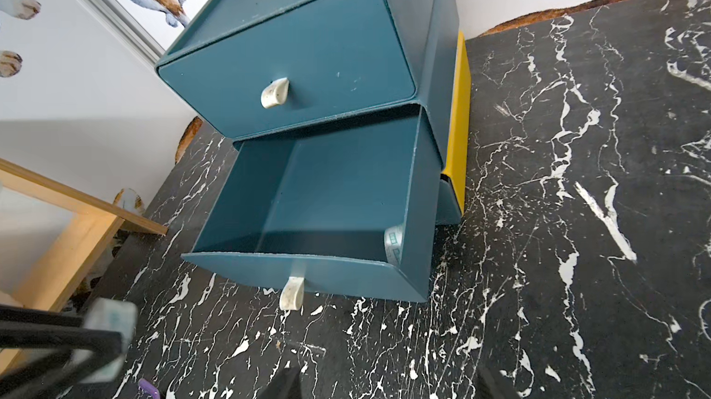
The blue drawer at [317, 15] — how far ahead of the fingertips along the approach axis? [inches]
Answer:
5.4
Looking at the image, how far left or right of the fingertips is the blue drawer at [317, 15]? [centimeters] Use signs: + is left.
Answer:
+4.2
